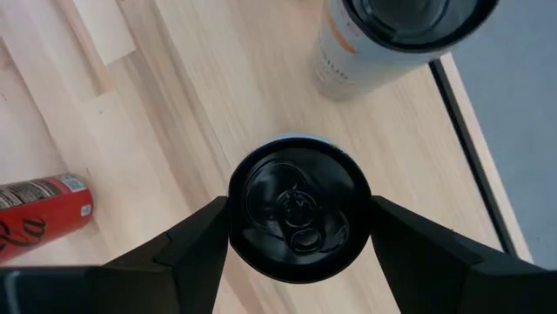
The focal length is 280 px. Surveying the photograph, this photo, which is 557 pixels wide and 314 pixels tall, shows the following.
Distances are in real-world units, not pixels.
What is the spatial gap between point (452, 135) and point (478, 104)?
3.138 feet

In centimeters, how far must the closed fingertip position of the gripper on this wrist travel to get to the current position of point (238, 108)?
15.4

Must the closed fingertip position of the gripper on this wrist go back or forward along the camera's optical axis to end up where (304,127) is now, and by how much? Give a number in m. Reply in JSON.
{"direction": "forward", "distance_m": 0.133}

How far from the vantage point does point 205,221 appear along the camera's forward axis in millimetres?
82

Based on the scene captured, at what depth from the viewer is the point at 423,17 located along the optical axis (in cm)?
8.3

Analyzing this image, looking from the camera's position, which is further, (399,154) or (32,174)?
(32,174)

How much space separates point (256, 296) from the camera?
1.033ft

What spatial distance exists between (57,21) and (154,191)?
0.657ft

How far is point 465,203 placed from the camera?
24.2 centimetres

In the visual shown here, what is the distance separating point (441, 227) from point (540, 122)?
4.173ft

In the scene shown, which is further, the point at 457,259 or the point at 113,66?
the point at 113,66

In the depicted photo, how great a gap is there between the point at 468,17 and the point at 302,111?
16.3cm

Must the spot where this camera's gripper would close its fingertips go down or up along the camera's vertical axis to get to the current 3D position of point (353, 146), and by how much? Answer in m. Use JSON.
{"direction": "up", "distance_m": 0.028}

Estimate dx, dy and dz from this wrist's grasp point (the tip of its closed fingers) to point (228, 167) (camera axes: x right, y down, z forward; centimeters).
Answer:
(-6.0, -0.9, 18.7)

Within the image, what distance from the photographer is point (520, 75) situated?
0.97m

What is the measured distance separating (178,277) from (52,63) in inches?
13.43

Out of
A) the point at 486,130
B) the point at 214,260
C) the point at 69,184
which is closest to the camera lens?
the point at 214,260

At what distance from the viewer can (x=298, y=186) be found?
102mm

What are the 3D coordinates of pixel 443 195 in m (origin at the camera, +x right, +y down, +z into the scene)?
(0.143, 0.032, 0.242)

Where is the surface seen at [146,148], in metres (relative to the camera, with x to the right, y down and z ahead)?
(-0.138, -0.010, 0.301)

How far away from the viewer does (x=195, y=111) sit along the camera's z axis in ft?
0.96

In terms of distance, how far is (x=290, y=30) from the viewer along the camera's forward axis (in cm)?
23.2

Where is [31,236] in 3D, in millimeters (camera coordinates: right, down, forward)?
(-206, 66, 237)

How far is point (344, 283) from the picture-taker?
25.8cm

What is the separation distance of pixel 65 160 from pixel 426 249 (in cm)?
36.0

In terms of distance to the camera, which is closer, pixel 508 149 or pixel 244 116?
pixel 244 116

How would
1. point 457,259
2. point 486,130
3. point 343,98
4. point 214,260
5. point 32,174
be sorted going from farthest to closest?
point 486,130 > point 32,174 > point 343,98 > point 214,260 > point 457,259
